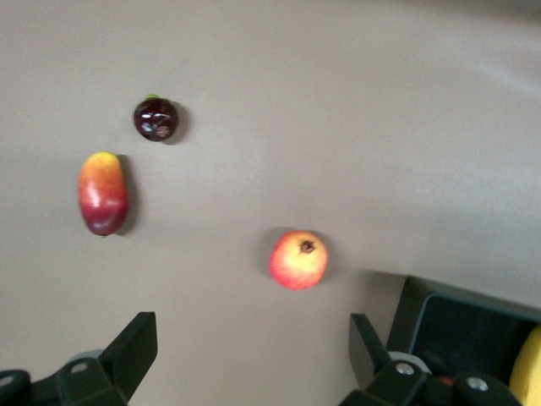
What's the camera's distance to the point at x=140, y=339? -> 0.133 m
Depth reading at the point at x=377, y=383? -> 0.097 m
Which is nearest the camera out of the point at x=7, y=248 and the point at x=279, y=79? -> The point at x=279, y=79
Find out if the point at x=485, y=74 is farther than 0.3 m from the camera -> Yes
